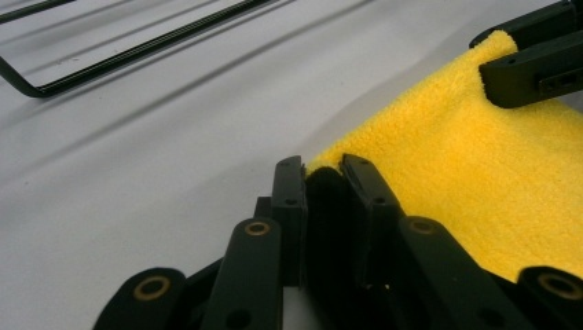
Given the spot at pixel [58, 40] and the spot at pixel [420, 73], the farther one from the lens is the spot at pixel [420, 73].
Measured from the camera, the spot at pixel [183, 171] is 0.111 meters away.
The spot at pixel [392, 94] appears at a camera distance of 0.144 meters.
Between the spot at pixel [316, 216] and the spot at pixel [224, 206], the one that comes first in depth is the spot at pixel [316, 216].
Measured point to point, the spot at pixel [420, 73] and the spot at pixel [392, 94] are 0.023 meters apart.
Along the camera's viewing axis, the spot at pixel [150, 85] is 0.123 meters out.
